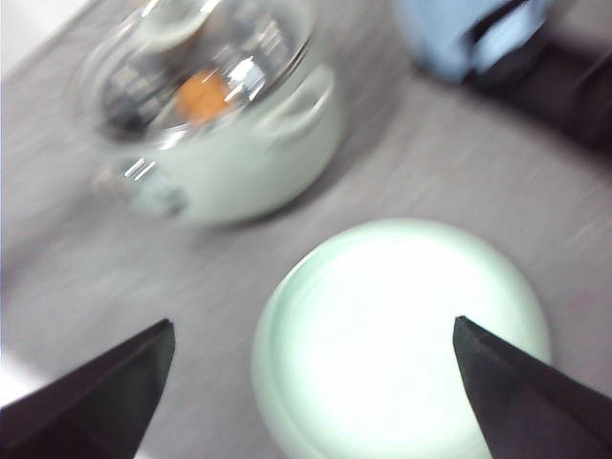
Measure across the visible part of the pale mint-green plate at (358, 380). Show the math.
Real span ≈ 21.4 cm
Edge pixels: (255, 339), (548, 339)
Span in pixels = 548 − 255 = 293 px
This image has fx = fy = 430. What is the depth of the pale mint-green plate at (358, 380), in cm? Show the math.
Distance from the camera = focal length × real span ÷ span in pixels = 430 × 21.4 ÷ 293 = 31.4 cm
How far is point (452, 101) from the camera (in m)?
0.461
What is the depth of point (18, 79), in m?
0.753
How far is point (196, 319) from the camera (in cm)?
39.4
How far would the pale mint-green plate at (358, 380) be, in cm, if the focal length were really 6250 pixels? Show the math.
Distance from the camera = focal length × real span ÷ span in pixels = 6250 × 21.4 ÷ 293 = 456.5 cm
